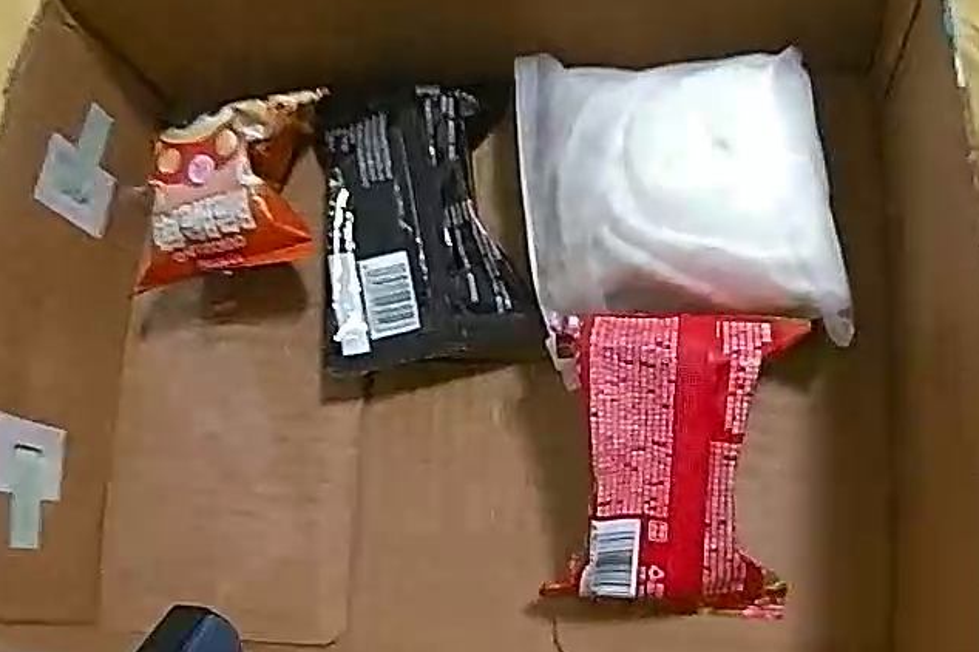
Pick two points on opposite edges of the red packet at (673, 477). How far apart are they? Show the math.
Physical span ≈ 9.8 cm
Edges: (661, 610), (688, 313)
Apparent span = √((688 − 661)² + (610 − 313)²) = 298 px
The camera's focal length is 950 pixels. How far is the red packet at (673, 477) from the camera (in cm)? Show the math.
Distance from the camera = focal length × physical span ÷ apparent span = 950 × 9.8 ÷ 298 = 31.2 cm
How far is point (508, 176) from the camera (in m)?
0.383
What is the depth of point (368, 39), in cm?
36.6
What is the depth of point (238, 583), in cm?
34.8
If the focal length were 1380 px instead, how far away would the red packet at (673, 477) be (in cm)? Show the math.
Distance from the camera = focal length × physical span ÷ apparent span = 1380 × 9.8 ÷ 298 = 45.4 cm
